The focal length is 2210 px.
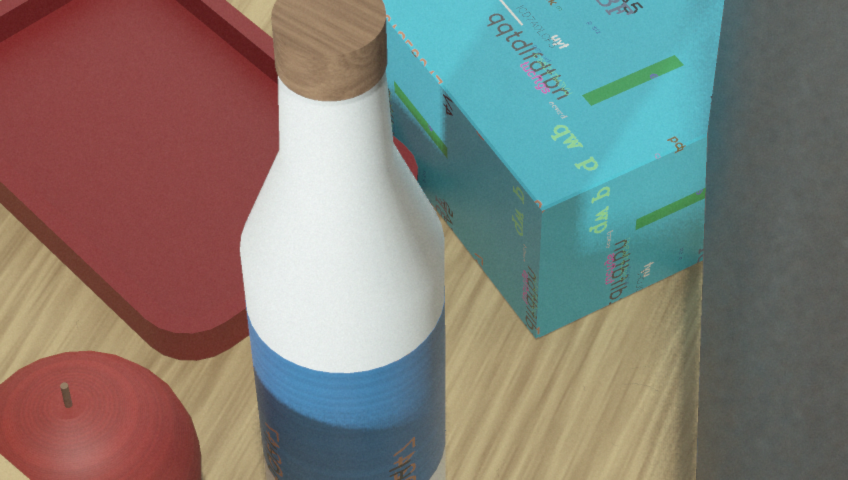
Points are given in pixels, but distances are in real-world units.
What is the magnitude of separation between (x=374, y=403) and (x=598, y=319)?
0.165 m

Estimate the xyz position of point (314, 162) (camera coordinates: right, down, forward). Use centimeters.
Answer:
(-3.0, -2.1, 59.8)

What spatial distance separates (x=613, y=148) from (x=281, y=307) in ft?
0.570

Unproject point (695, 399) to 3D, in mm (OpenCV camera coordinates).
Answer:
(96, 56, 780)

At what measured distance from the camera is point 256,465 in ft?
2.505

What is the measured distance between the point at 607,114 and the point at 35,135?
23.4 cm

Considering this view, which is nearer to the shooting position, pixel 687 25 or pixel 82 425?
pixel 82 425

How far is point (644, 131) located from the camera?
76.4cm

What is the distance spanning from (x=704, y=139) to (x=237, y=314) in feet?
0.577

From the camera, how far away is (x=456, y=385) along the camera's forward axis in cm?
78.5

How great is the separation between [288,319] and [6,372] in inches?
7.64

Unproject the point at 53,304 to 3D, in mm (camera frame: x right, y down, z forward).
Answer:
(-136, 24, 810)

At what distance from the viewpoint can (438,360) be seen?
67.2cm

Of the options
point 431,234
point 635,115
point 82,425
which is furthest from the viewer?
point 635,115

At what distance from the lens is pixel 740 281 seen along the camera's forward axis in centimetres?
49.0

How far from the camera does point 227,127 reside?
0.862 meters

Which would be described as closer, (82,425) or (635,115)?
(82,425)

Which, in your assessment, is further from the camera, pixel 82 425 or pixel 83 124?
pixel 83 124

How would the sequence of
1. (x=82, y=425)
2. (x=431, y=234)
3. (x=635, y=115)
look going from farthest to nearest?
(x=635, y=115)
(x=82, y=425)
(x=431, y=234)

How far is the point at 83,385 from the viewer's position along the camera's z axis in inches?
27.51

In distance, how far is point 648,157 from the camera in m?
0.756

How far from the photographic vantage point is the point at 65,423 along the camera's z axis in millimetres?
689

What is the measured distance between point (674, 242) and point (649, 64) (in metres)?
0.066
